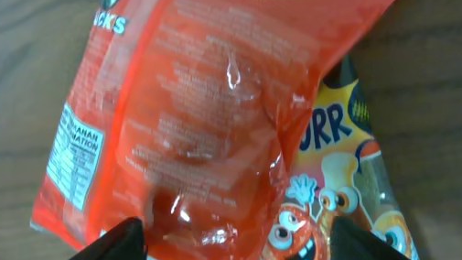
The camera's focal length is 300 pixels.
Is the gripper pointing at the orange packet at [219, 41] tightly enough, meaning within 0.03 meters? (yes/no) No.
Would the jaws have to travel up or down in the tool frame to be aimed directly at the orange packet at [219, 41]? Up.
